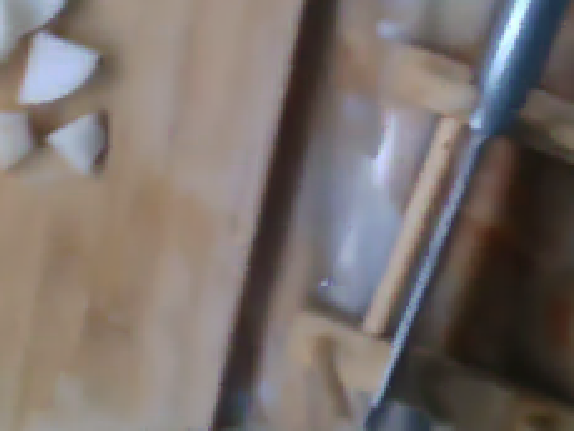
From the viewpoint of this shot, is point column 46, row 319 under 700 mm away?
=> Yes
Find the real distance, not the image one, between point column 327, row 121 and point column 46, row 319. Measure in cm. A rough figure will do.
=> 13
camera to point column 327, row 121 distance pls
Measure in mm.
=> 439
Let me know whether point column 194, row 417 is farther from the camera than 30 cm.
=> Yes
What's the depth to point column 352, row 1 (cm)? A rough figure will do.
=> 43
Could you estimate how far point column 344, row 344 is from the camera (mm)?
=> 445
